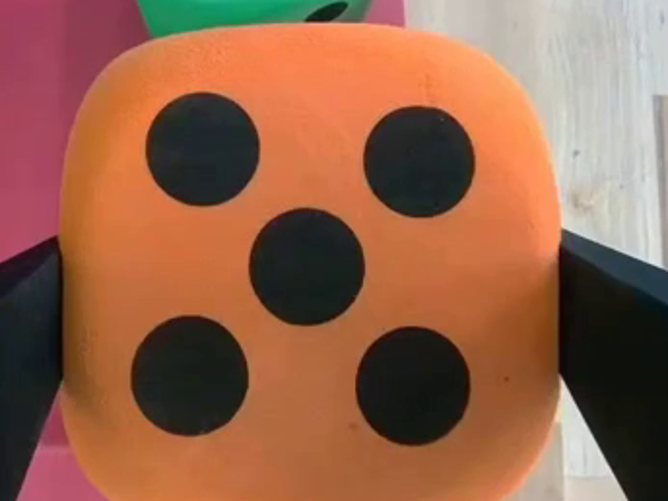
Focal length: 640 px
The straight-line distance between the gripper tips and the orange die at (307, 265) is 1.3 centimeters.
